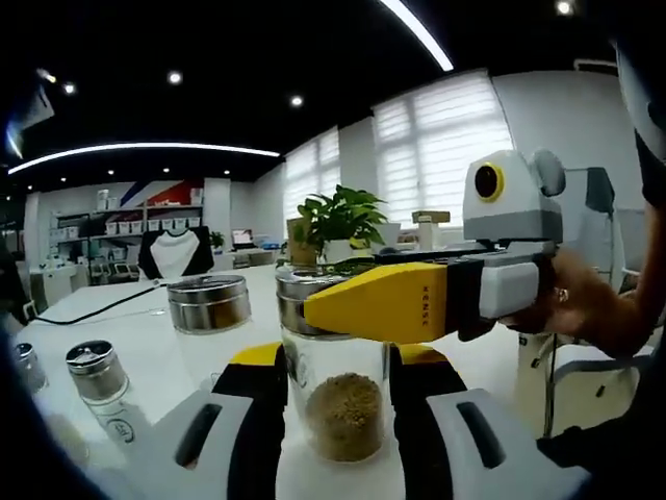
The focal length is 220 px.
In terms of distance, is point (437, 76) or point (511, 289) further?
point (437, 76)

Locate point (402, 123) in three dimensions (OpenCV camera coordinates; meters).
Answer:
(0.772, -1.541, 2.325)

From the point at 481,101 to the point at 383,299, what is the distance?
2.654 metres

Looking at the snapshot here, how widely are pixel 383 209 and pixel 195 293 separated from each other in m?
2.709

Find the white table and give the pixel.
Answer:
(156, 359)

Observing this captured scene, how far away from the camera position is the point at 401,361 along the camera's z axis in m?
0.087

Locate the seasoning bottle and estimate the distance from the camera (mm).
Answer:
(344,411), 83 mm

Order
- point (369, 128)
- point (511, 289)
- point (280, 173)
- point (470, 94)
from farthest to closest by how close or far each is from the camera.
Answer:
point (280, 173), point (369, 128), point (470, 94), point (511, 289)

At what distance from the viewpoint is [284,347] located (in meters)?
0.096

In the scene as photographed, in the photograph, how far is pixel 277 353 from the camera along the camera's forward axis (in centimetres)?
9.6

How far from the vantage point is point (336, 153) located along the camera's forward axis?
3.182 meters

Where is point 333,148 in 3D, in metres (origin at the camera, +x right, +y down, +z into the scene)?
(-0.102, -1.573, 3.221)

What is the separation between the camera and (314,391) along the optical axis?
3.39 inches

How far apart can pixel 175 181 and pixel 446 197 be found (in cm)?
537.0

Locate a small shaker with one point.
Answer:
[97, 372]

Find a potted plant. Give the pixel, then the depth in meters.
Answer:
(339,219), 0.875 meters

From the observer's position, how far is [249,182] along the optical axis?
16.990ft

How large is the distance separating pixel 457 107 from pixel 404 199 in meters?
1.301

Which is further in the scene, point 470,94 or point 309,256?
point 470,94

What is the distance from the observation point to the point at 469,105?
1.688 m

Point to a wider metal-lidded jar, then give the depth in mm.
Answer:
(209,303), 96 mm

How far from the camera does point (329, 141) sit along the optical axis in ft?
10.732
